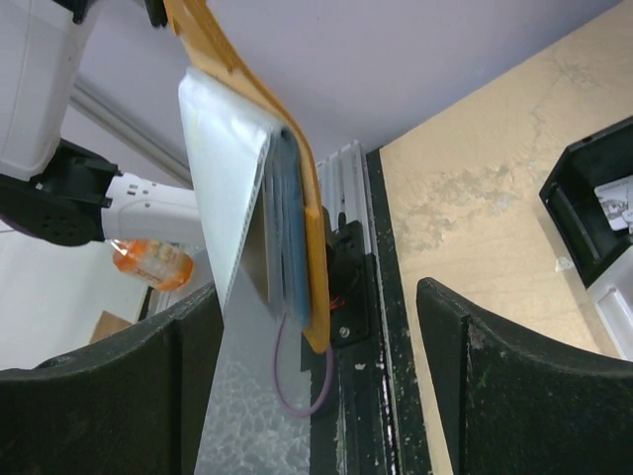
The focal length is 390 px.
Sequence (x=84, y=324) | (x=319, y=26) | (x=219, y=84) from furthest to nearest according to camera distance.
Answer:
(x=84, y=324) → (x=319, y=26) → (x=219, y=84)

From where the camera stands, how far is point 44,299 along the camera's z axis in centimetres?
232.4

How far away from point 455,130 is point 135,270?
2.220 feet

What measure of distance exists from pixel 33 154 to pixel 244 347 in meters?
0.413

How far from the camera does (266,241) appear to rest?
0.105 meters

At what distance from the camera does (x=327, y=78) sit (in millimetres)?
637

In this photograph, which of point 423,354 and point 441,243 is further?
point 441,243

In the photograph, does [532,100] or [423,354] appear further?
[532,100]

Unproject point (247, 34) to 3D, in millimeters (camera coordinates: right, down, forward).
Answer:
(-113, -313, 579)

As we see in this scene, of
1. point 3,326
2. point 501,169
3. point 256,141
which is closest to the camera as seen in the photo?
point 256,141

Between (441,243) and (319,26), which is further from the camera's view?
(319,26)

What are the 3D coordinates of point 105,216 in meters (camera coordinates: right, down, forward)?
(-0.225, -0.027, 0.399)

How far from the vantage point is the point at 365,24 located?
571 mm

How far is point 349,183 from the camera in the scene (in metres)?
0.692

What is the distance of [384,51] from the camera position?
0.602 metres

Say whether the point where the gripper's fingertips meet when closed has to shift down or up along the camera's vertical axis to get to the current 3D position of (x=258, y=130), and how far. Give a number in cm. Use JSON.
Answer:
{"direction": "up", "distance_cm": 4.4}

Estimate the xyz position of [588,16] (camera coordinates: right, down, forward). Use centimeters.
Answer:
(37.4, -31.8, 53.9)

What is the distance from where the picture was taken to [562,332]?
0.360 meters

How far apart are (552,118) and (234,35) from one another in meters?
0.460

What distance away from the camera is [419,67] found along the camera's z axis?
2.035 ft

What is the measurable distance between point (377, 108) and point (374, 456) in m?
0.536

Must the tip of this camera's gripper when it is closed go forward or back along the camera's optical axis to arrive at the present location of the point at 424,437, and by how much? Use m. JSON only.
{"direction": "forward", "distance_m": 0.244}

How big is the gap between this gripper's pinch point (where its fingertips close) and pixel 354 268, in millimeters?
406

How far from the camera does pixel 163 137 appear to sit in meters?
0.719

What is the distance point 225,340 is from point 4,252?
2302 millimetres

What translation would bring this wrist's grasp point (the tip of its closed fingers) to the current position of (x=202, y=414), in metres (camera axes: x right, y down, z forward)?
(-0.036, 0.037, -0.030)

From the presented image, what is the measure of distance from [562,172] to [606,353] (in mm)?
171
